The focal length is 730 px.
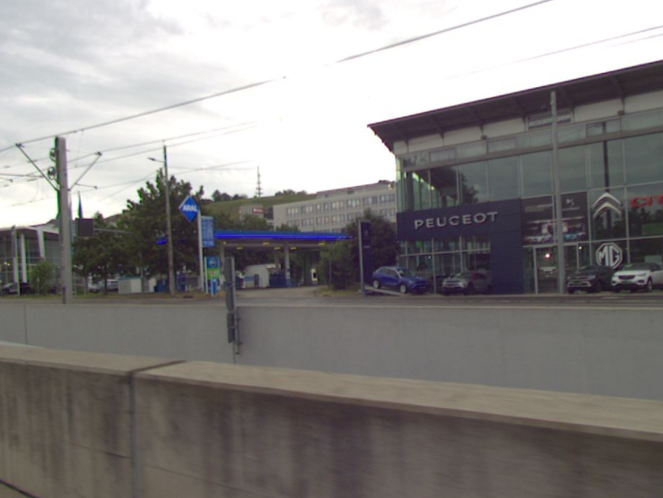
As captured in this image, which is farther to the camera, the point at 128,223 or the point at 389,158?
the point at 128,223

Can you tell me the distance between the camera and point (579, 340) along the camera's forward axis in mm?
11302

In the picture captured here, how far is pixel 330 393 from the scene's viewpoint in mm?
14769

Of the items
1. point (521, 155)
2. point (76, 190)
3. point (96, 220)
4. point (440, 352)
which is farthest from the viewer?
point (96, 220)

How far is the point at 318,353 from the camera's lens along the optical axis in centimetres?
1498

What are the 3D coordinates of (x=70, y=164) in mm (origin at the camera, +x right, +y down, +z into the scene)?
(-10986, -3421, 30899)

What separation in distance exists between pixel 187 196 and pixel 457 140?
82.5ft

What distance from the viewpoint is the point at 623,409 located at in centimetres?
1085

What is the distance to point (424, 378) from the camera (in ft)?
43.3

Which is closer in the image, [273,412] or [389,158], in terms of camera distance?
[273,412]

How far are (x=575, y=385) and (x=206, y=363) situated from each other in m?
9.17

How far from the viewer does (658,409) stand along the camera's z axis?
10503 millimetres

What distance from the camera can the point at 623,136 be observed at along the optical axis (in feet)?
139

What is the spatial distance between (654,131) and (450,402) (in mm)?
34138

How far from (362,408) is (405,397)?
3.60ft

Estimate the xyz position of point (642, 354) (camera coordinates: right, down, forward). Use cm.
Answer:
(461, 151, 1066)

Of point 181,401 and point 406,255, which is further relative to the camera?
point 406,255

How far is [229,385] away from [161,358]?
2720 millimetres

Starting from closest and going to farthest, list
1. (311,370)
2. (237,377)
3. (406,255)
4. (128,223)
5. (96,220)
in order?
(311,370) → (237,377) → (406,255) → (128,223) → (96,220)

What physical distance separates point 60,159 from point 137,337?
46.8ft

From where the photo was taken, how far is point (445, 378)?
1293 centimetres

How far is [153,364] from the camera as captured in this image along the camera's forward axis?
743 inches

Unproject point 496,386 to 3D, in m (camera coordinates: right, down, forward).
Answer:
(2.80, 2.28, 12.27)
